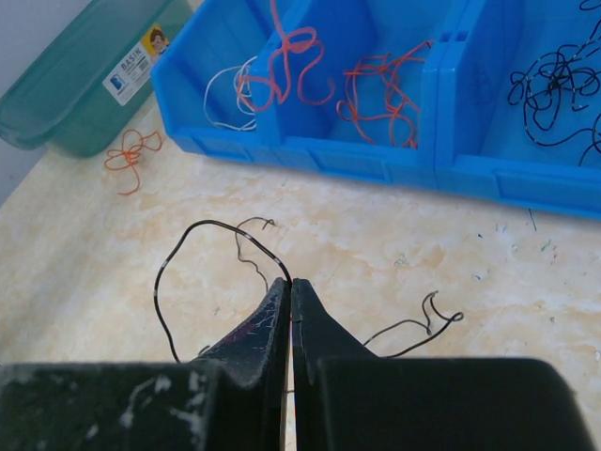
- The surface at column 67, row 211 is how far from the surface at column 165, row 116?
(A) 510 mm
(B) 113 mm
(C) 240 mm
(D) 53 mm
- C
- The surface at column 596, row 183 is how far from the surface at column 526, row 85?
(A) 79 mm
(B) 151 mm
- B
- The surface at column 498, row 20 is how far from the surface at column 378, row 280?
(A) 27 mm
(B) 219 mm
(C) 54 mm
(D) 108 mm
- B
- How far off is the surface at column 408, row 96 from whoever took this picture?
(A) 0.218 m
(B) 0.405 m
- B
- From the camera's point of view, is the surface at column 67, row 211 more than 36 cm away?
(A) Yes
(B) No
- A
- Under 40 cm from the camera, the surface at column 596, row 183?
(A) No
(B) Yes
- B
